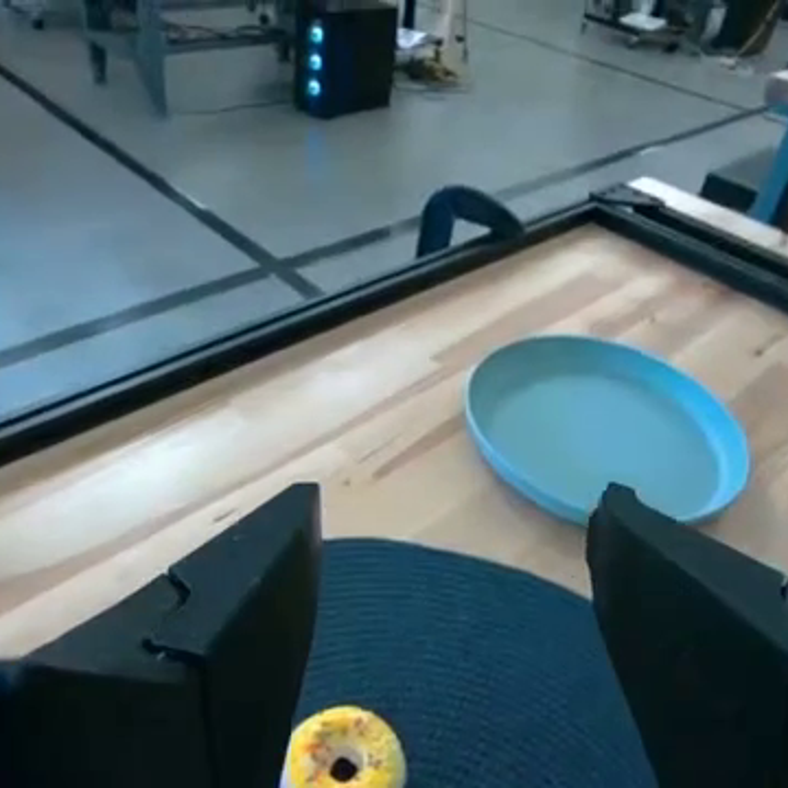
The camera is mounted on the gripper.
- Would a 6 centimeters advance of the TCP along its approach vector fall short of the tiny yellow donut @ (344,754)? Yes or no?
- Yes.
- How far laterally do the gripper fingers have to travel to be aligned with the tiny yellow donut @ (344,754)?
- 3.4 centimeters to the left.
